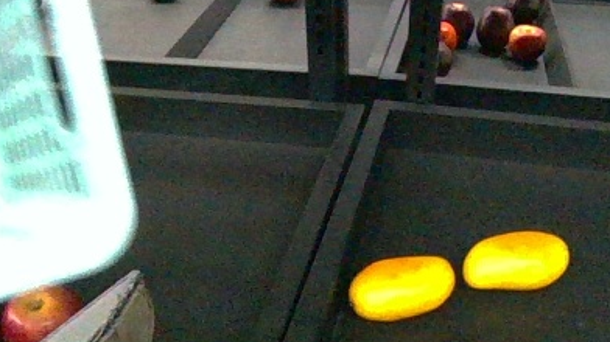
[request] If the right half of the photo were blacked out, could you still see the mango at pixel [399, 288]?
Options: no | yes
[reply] no
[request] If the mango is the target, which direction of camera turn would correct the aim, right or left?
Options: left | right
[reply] right
